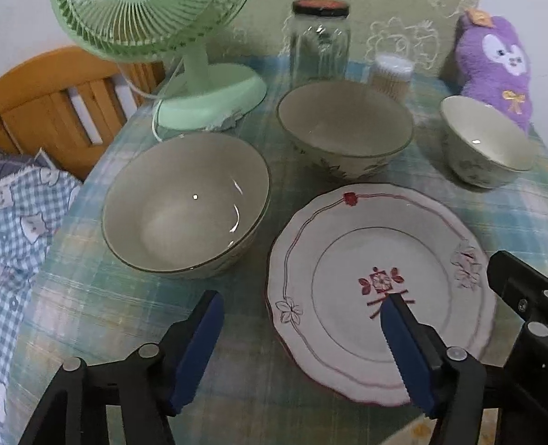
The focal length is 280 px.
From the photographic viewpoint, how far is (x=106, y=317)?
206 mm

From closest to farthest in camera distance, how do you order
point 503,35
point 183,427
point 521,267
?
point 521,267 → point 183,427 → point 503,35

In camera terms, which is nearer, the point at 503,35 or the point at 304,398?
the point at 304,398

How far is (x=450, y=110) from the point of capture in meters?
0.25

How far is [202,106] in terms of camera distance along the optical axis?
34.0 centimetres

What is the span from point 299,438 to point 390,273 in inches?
5.66

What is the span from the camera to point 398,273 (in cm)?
21.0

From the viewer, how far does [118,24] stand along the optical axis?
0.19 metres

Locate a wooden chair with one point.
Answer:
(48, 106)

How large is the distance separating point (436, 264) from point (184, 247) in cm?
20.9

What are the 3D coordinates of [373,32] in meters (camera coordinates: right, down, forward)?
(0.154, -0.310, 0.365)

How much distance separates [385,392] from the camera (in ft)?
0.46

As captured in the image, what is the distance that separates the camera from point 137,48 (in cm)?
22.2

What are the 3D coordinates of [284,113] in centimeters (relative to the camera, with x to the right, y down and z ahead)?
(0.8, -9.8, 24.2)

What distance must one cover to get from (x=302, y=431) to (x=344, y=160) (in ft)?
0.65

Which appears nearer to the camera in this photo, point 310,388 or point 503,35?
point 310,388

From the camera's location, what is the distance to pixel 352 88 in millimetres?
265

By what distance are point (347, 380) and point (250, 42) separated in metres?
0.49
